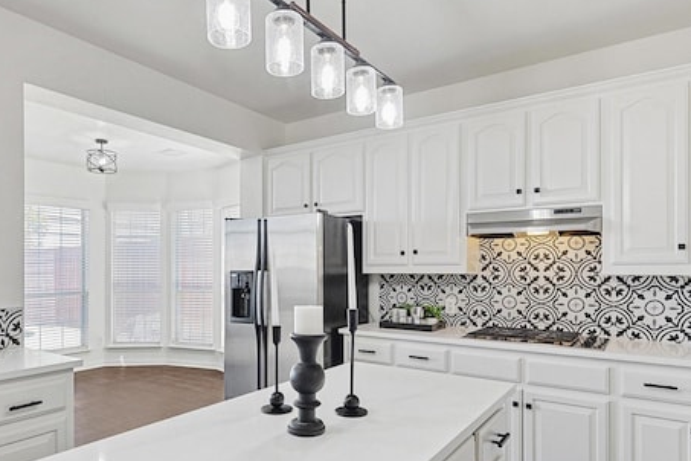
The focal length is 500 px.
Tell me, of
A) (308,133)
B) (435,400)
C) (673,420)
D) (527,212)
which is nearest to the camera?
(435,400)

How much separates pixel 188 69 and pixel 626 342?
3.18 m

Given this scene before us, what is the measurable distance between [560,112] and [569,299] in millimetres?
1161

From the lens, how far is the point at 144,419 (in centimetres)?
419

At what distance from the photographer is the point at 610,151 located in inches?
115

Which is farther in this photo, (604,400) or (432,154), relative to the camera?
(432,154)

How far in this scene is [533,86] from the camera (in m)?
3.48

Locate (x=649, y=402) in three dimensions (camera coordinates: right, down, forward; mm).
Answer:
(1462, 841, 2515)

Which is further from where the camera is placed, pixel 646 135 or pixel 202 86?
pixel 202 86

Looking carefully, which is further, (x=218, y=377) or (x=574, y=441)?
(x=218, y=377)

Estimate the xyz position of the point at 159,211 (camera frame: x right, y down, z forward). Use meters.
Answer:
(-2.54, -0.25, 6.56)

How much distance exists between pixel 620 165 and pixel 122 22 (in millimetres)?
2821

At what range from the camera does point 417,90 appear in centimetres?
389

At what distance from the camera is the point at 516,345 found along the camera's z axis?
283 centimetres

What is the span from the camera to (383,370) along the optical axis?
2080 millimetres

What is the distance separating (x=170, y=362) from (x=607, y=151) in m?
5.64

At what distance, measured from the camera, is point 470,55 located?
3.29 metres

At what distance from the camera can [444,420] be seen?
1.44m

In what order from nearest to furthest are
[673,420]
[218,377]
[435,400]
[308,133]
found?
[435,400] → [673,420] → [308,133] → [218,377]

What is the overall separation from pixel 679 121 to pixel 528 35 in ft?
2.98

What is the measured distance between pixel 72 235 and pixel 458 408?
6.05 meters

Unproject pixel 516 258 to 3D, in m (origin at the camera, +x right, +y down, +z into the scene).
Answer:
(1.14, 0.20, 3.50)

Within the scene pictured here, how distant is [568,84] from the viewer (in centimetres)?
335
